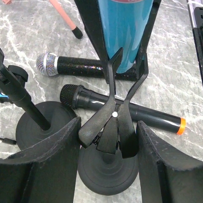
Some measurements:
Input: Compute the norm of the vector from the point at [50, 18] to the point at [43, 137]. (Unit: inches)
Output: 13.4
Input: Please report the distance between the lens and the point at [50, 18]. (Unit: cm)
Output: 51.0
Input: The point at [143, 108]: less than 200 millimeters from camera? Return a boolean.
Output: false
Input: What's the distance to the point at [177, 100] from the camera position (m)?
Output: 0.383
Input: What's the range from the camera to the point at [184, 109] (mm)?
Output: 372
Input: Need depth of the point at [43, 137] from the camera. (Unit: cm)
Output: 33.5
